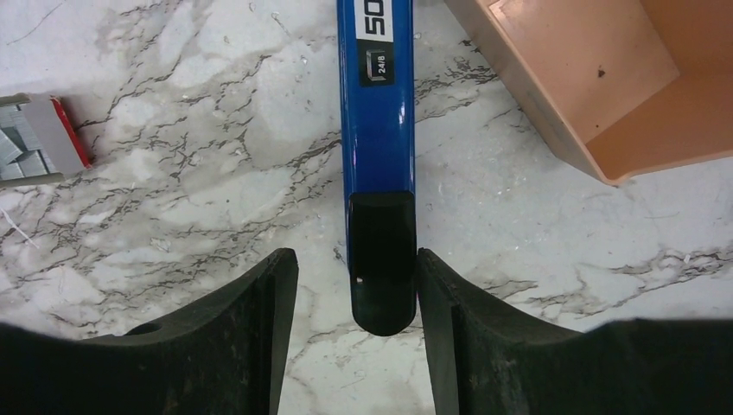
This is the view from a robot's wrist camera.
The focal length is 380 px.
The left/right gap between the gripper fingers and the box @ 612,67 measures 11.3 cm right.
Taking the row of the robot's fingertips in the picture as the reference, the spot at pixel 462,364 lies below it.
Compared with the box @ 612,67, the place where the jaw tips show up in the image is lower.
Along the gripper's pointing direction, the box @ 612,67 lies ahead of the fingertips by 7.2 cm.
